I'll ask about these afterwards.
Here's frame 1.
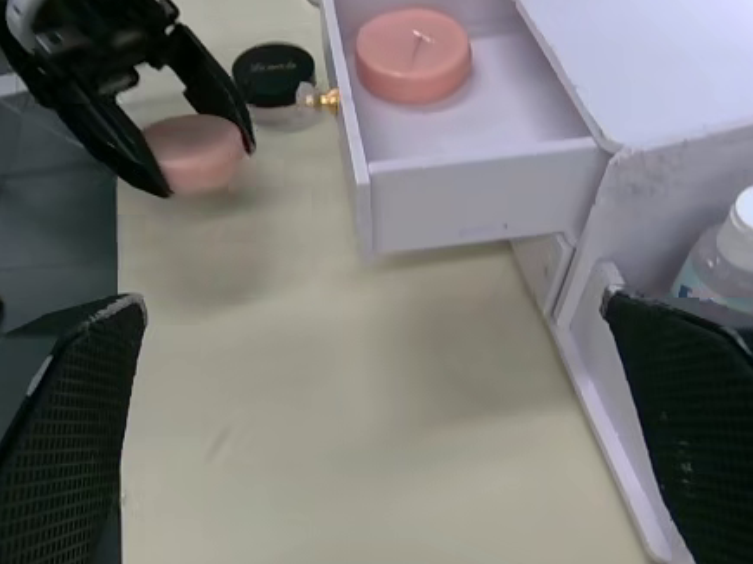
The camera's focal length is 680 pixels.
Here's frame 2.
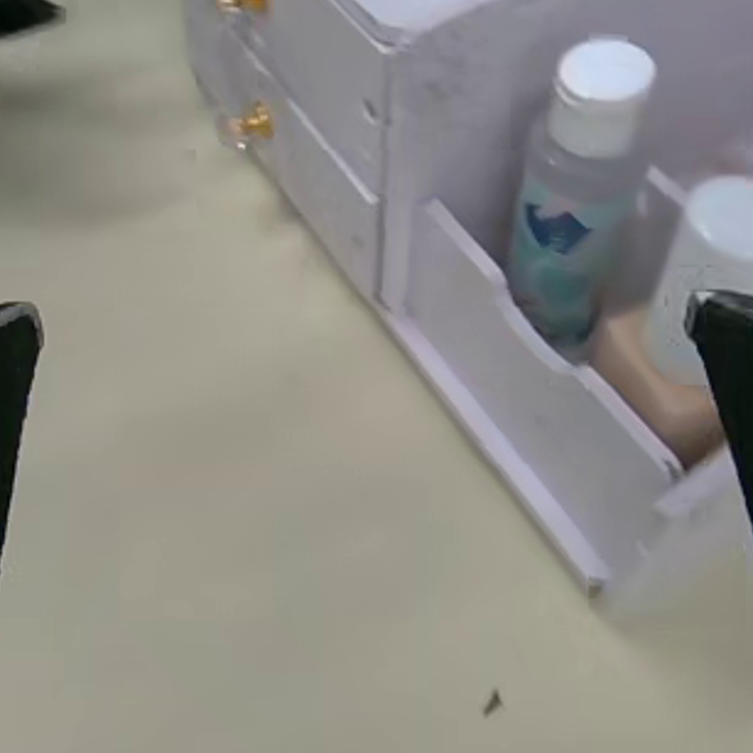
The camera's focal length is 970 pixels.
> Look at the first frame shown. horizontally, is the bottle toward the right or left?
Right.
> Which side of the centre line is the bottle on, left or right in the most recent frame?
Right.
